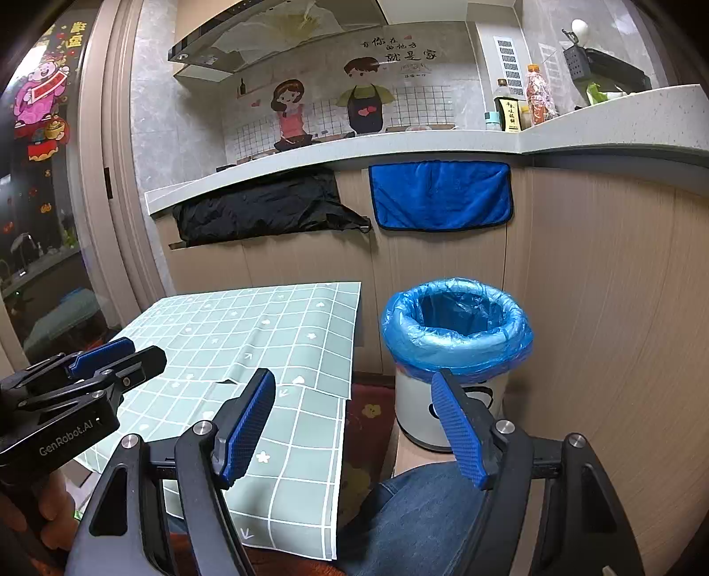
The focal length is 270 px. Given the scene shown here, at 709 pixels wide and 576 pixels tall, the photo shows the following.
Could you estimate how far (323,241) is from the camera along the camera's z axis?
2.493 feet

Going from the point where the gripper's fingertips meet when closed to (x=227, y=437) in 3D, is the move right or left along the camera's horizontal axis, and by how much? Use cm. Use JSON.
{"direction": "left", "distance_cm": 4.0}

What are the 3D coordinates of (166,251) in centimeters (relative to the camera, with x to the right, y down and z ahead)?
(-81.9, -21.6, 99.0)

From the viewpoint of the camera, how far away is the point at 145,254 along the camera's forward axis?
908 millimetres

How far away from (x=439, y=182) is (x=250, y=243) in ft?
1.97

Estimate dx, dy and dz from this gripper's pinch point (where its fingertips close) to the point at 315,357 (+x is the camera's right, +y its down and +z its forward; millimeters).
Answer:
(-56, 46, 263)

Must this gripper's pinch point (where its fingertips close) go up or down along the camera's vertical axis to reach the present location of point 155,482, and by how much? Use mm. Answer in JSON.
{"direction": "down", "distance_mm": 24}

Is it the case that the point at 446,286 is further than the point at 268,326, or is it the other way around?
the point at 446,286

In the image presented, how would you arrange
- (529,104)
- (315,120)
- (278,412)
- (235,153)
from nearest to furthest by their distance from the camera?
(278,412) → (529,104) → (315,120) → (235,153)

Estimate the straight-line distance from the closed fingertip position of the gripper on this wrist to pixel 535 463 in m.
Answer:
0.09

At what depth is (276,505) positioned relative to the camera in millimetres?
186

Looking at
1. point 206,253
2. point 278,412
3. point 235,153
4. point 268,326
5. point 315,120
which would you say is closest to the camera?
point 278,412

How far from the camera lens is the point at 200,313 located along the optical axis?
1.846ft

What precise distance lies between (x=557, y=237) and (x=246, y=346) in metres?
0.58

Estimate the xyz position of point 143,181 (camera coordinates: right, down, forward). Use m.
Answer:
(-0.902, -0.515, 0.834)

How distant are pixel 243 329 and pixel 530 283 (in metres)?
0.64

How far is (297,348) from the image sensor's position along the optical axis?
407 millimetres

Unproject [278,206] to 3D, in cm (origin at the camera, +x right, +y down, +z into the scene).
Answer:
(-21.4, -27.3, 73.9)

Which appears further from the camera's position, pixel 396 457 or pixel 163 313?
pixel 163 313

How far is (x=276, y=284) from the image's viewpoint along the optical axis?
876 mm

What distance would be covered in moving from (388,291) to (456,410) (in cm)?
68.8

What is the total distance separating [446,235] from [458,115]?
71.9 centimetres

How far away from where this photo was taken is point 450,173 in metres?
0.57

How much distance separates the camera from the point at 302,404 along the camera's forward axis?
1.025ft

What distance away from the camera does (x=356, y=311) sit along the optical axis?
549mm

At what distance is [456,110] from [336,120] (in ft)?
1.79
